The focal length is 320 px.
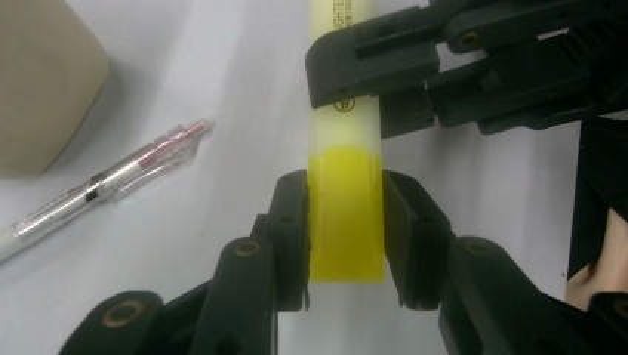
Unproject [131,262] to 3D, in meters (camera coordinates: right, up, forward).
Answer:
(-0.088, -0.041, 0.153)

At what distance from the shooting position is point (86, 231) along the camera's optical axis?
0.154 m

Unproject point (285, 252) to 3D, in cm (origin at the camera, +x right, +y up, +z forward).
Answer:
(-0.6, -1.6, 7.1)

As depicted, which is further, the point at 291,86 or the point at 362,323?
the point at 291,86

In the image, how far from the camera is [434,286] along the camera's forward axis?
7.4cm

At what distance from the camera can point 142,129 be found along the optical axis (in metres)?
0.167

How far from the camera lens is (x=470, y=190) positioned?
179mm

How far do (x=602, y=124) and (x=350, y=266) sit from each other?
207 millimetres

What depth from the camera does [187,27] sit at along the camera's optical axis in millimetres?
182

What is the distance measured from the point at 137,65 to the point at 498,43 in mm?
172

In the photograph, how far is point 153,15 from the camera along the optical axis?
0.594 feet

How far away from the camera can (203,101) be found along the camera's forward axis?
0.570ft

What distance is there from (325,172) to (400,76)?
31mm

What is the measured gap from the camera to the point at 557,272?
17.5 cm

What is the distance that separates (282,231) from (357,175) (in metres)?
0.027

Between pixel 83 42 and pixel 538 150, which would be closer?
pixel 83 42

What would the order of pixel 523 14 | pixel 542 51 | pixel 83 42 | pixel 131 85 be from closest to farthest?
pixel 523 14 → pixel 542 51 → pixel 83 42 → pixel 131 85
